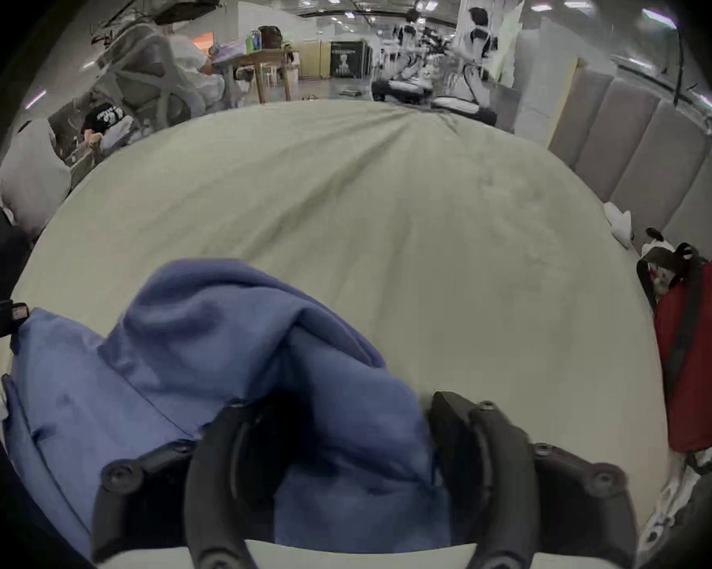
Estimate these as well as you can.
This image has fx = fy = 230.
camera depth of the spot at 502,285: 145mm
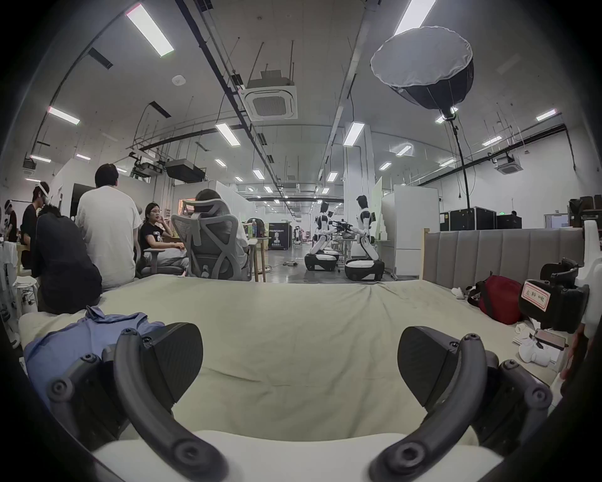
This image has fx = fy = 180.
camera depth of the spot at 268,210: 7566mm
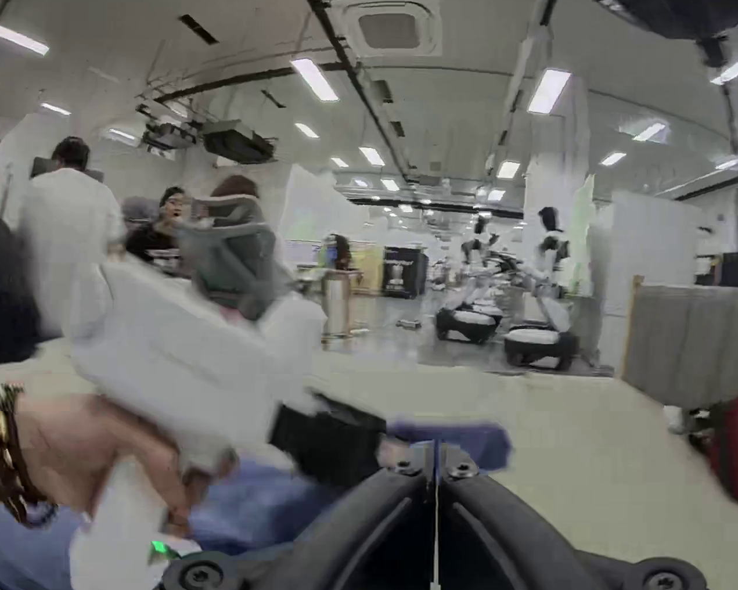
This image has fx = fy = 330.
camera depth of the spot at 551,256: 2586mm
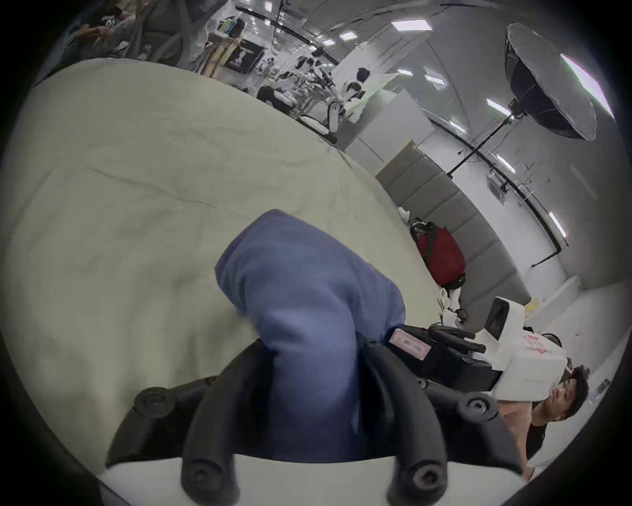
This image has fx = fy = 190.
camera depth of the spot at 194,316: 106mm
